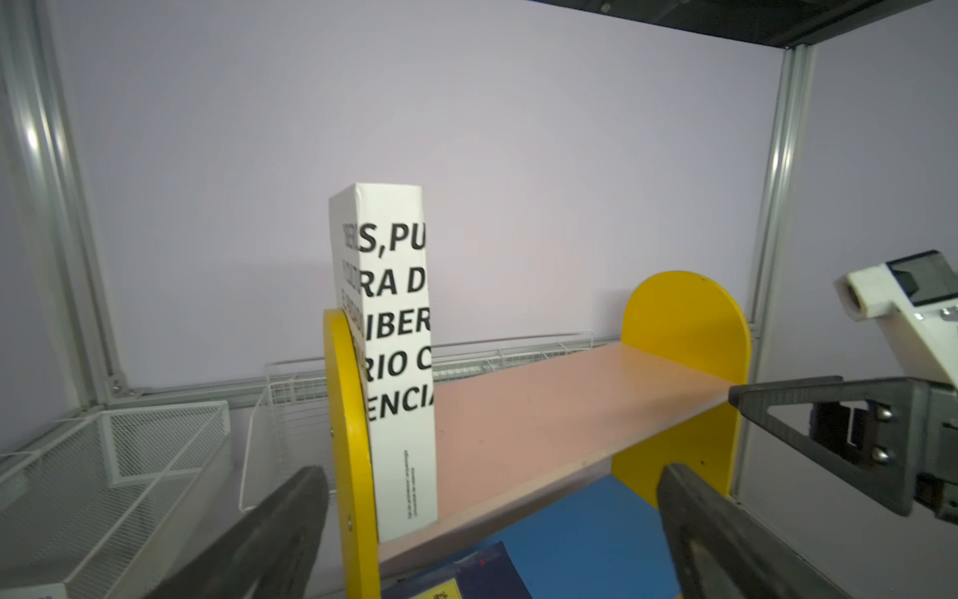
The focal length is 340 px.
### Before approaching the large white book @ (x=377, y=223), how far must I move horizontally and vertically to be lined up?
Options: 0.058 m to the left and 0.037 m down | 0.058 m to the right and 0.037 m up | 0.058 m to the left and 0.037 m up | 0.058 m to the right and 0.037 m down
0.058 m to the left and 0.037 m up

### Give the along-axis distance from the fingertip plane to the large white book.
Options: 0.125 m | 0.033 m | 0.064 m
0.125 m

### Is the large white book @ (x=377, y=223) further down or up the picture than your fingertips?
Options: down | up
up

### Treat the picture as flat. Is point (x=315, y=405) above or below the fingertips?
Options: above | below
above

